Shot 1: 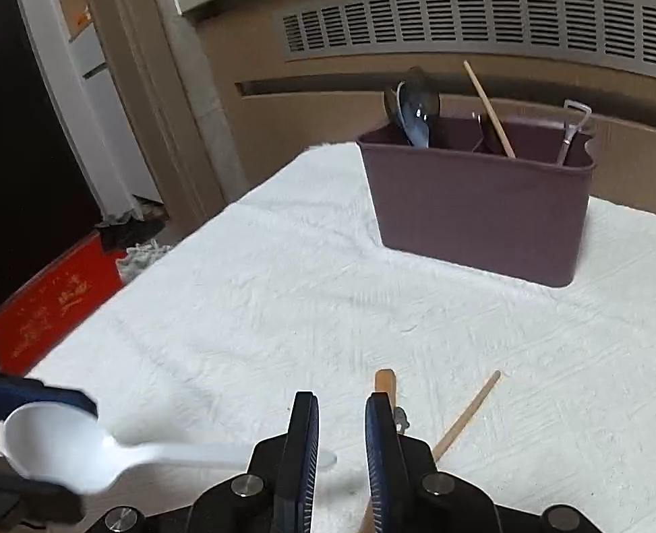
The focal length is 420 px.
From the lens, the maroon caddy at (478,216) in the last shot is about 301 mm away.
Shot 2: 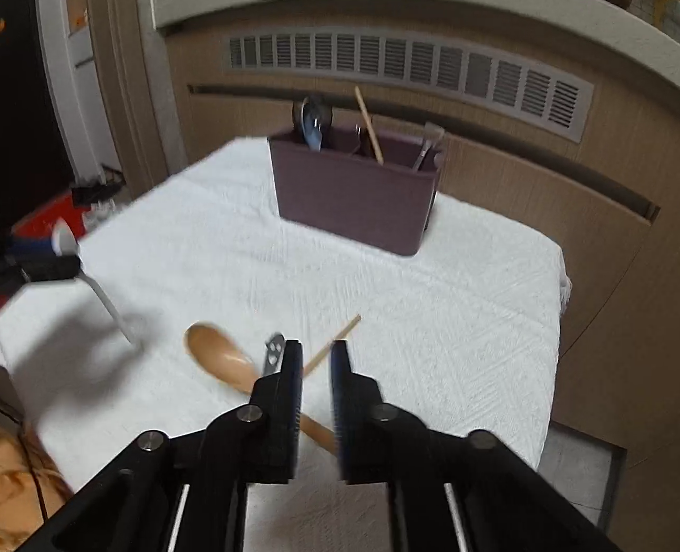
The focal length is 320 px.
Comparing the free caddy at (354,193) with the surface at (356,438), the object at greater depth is the free caddy at (354,193).
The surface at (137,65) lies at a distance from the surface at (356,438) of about 759 mm.
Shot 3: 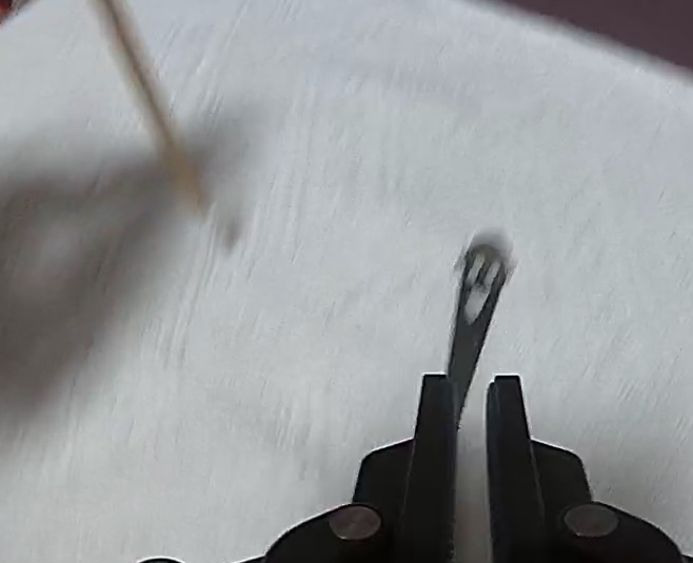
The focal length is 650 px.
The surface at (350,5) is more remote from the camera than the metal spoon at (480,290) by 101 mm.
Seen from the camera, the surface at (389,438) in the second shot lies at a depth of 70 mm.
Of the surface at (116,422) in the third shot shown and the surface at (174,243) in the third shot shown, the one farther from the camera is the surface at (174,243) in the third shot shown.
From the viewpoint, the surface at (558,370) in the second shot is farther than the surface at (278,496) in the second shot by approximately 331 mm.
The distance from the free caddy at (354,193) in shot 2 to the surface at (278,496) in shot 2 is 282 mm.
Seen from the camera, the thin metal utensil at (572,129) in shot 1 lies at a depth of 279 mm.
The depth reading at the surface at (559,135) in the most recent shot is 235 mm.
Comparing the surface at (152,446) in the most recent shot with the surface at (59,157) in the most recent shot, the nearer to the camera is the surface at (152,446) in the most recent shot.
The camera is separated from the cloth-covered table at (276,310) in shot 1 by 344 mm.
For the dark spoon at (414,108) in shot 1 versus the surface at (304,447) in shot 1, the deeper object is the dark spoon at (414,108) in shot 1.
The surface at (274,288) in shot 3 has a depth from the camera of 213 mm.
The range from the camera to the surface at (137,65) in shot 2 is 475 mm.
